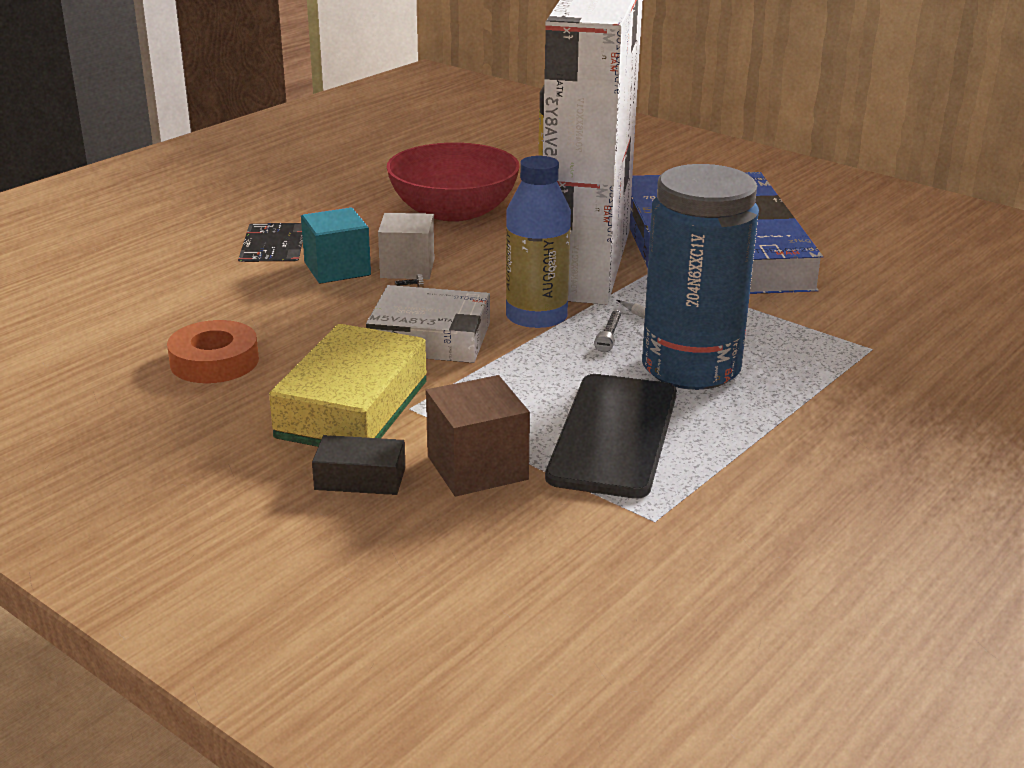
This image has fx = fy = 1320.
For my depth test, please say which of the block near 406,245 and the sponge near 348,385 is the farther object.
block

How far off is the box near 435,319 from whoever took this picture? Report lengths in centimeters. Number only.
101.7

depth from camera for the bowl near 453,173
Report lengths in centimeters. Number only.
131.5

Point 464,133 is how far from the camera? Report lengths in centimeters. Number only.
147.7

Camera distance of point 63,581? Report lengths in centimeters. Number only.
77.9

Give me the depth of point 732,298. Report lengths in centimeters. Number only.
94.3

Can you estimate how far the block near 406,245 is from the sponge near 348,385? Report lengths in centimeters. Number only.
25.3

